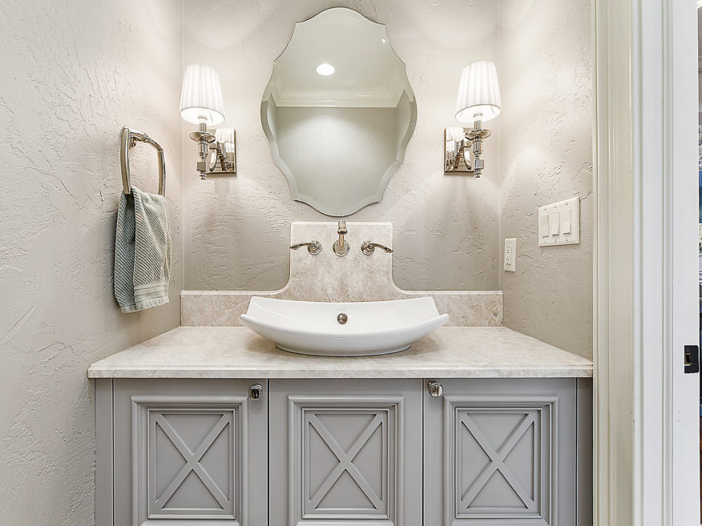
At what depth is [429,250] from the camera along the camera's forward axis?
155 centimetres

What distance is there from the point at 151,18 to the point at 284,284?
1.00 metres

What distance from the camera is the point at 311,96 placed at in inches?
59.2

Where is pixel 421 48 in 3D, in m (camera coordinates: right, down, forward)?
(0.27, -0.85, 1.56)

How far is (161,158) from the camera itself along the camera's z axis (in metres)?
1.15

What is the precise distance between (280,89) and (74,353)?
45.5 inches

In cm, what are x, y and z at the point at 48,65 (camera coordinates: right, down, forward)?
(-62, -41, 77)

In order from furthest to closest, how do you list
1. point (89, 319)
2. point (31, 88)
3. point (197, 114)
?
1. point (197, 114)
2. point (89, 319)
3. point (31, 88)

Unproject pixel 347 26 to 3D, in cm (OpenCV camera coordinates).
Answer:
(-2, -92, 153)

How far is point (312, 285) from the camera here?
148 centimetres

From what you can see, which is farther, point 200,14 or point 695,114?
point 200,14

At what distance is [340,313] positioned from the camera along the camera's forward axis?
1.34 metres

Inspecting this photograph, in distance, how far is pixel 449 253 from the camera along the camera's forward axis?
156cm

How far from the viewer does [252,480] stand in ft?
3.02

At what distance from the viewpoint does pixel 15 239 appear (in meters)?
0.69

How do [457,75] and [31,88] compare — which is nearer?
[31,88]

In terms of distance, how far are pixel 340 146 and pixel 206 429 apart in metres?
1.09

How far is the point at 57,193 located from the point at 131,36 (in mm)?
588

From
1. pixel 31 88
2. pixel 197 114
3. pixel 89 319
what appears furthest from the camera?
pixel 197 114

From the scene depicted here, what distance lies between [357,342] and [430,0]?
141 centimetres

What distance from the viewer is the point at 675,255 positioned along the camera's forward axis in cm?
83

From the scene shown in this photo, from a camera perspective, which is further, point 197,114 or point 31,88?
point 197,114

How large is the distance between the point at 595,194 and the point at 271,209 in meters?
1.06
